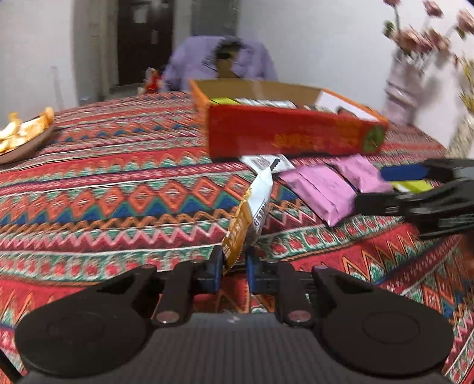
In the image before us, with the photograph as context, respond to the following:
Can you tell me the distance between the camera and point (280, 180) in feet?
0.885

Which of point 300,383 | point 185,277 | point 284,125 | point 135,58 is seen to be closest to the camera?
point 300,383

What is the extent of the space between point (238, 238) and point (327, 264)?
0.343 ft

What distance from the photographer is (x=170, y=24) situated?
3.318 metres

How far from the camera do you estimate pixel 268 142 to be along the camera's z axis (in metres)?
0.284

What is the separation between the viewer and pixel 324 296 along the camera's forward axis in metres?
0.075

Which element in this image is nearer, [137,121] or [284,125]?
[284,125]

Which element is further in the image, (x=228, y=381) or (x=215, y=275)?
(x=215, y=275)

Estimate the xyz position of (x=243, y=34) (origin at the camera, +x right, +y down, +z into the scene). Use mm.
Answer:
(80, -1889, 2219)

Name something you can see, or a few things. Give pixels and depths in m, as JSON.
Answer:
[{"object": "red cardboard box", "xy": [292, 136], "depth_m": 0.288}, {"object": "white-and-gold foil snack packet", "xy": [251, 213], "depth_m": 0.121}]

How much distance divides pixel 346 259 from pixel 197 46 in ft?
3.970

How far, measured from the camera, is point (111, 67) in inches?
129.33

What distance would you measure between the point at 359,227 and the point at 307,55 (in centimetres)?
145.6

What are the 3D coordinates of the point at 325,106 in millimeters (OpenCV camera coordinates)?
(210, -203, 480)

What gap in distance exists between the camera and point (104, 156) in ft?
0.925

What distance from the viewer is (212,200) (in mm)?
230

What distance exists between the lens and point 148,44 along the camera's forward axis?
3.459 meters

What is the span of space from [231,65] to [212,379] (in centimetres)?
126.4
